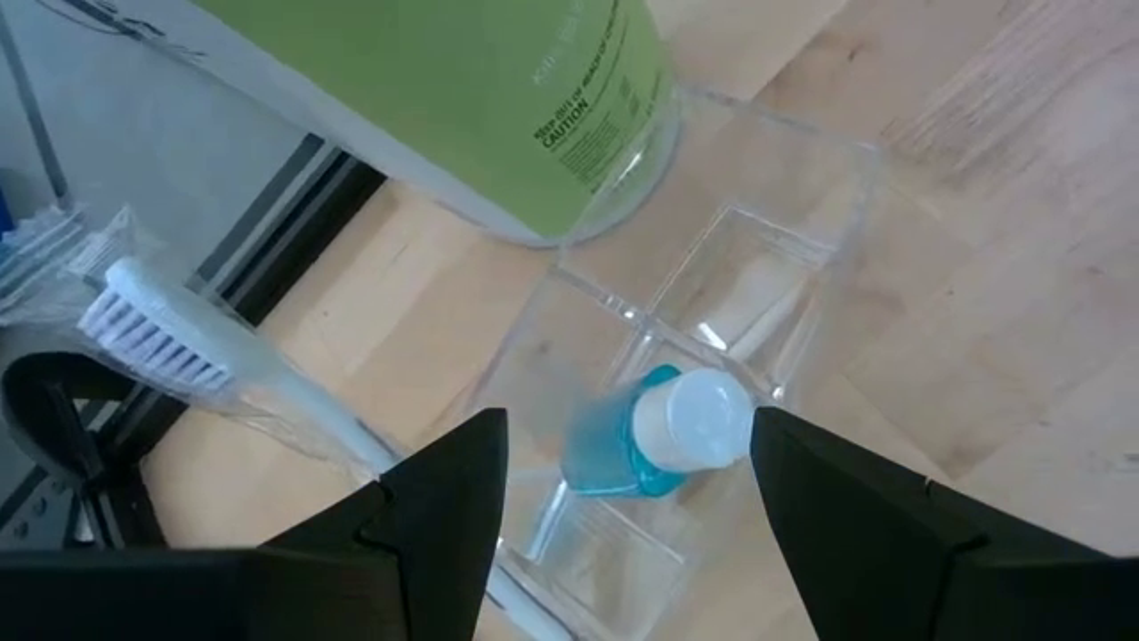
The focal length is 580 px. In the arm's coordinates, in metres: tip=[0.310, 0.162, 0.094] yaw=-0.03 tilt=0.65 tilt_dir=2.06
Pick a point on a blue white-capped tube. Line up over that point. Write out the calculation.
Blue white-capped tube: pixel (668, 437)
Where the gripper would land: (649, 429)
Offset right in the picture ≈ 0.004 m
Offset up in the picture ≈ -0.002 m
Picture right, in the arm's axes = (cos(yaw), sin(yaw)) = (cos(-0.03), sin(-0.03)) = (1.000, -0.030)
Picture up, in the arm's axes = (-sin(yaw), cos(yaw)) = (0.030, 1.000)
Move = offset right × picture right + offset up × picture up = 0.004 × (1.000, -0.030) + (-0.002) × (0.030, 1.000) = (0.004, -0.002) m
Goal = tip + move = (0.310, 0.162) + (0.004, -0.002) = (0.314, 0.160) m
Length of the move = √(0.004² + (-0.002)²) = 0.004 m
Lined up already (within 0.02 m)? 0.004 < 0.02, so yes
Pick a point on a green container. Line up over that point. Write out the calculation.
Green container: pixel (461, 98)
Where the gripper would land: (649, 429)
Offset right in the picture ≈ -0.039 m
Offset up in the picture ≈ 0.078 m
Picture right, in the arm's axes = (cos(yaw), sin(yaw)) = (cos(-0.03), sin(-0.03)) = (1.000, -0.030)
Picture up, in the arm's axes = (-sin(yaw), cos(yaw)) = (0.030, 1.000)
Move = offset right × picture right + offset up × picture up = -0.039 × (1.000, -0.030) + 0.078 × (0.030, 1.000) = (-0.037, 0.079) m
Goal = tip + move = (0.310, 0.162) + (-0.037, 0.079) = (0.273, 0.241) m
Length of the move = √((-0.037)² + 0.079²) = 0.087 m
Lined up already (within 0.02 m)? 0.087 ≥ 0.02, so no
